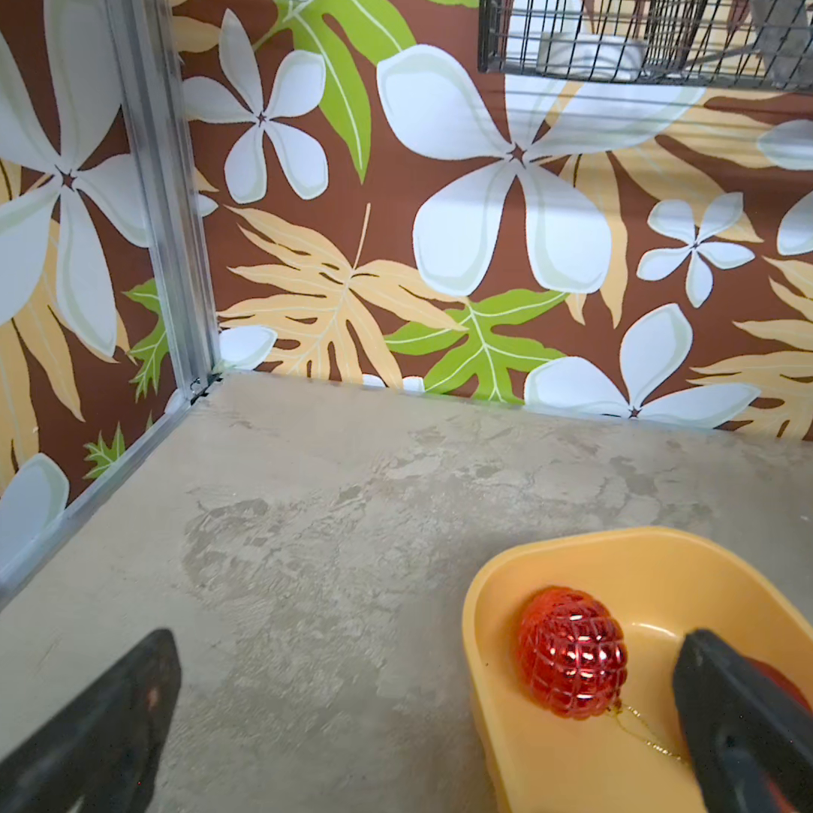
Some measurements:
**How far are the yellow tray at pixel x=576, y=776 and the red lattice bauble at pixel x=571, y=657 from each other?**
roughly 5.1 cm

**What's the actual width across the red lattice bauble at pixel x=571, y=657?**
roughly 5.3 cm

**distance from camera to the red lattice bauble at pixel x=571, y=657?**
roughly 24.3 cm

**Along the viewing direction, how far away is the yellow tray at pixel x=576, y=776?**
roughly 23.8 cm

